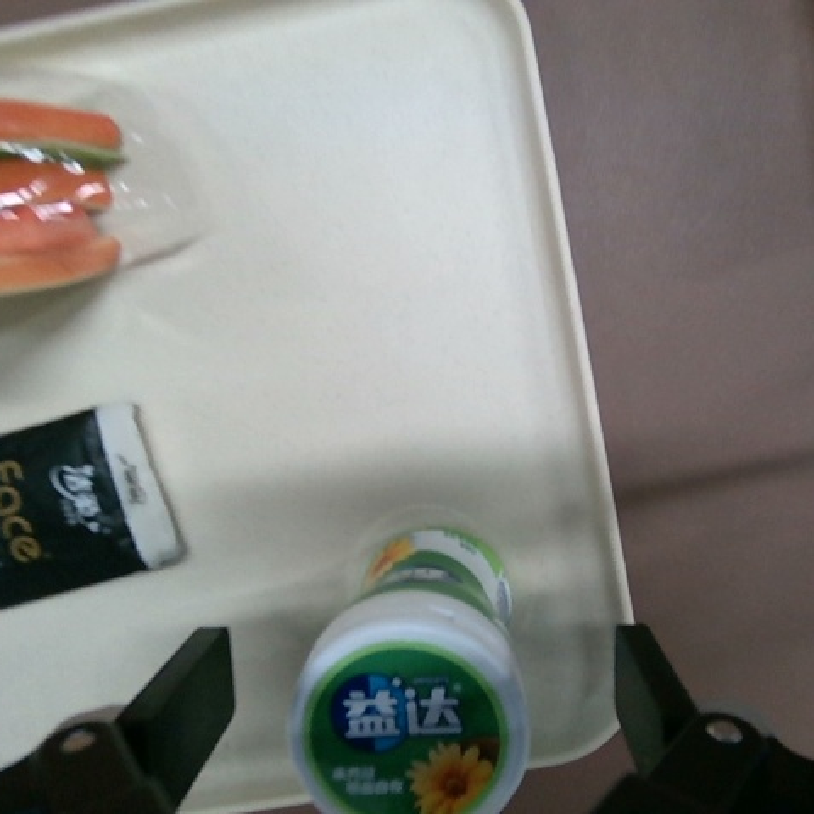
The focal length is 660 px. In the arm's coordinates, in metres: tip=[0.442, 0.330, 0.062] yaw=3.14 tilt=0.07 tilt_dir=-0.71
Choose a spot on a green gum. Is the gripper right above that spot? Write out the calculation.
Green gum: pixel (412, 694)
Spot straight below the gripper: (429, 632)
Offset right in the picture ≈ -0.001 m
Offset up in the picture ≈ -0.006 m
Picture right, in the arm's axes = (cos(yaw), sin(yaw)) = (cos(3.14), sin(3.14)) = (-1.000, 0.002)
Picture up, in the arm's axes = (-sin(yaw), cos(yaw)) = (-0.002, -1.000)
Move = offset right × picture right + offset up × picture up = -0.001 × (-1.000, 0.002) + (-0.006) × (-0.002, -1.000) = (0.001, 0.006) m
New position = tip + move = (0.442, 0.330) + (0.001, 0.006) = (0.443, 0.336) m
Distance to move = √(0.001² + 0.006²) = 0.006 m
Lined up (within 0.02 m)? 0.006 < 0.02, so yes
